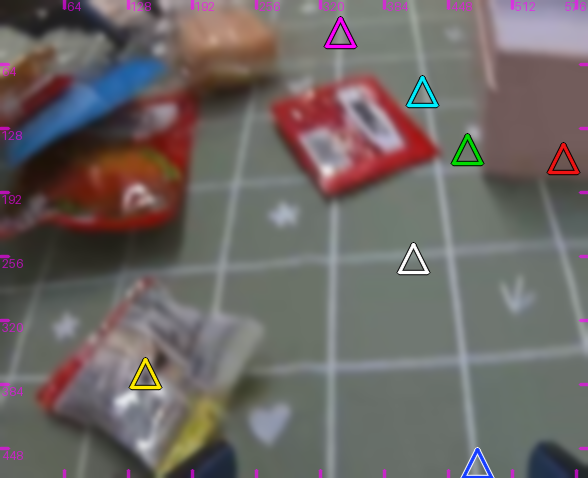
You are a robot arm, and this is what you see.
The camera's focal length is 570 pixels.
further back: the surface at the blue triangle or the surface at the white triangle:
The surface at the white triangle.
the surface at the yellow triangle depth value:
21 cm.
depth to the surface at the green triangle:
27 cm.
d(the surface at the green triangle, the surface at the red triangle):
5 cm.
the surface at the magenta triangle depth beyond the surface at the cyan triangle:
5 cm.
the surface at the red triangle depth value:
24 cm.
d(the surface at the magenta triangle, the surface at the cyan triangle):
9 cm.
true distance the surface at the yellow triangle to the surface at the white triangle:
12 cm.
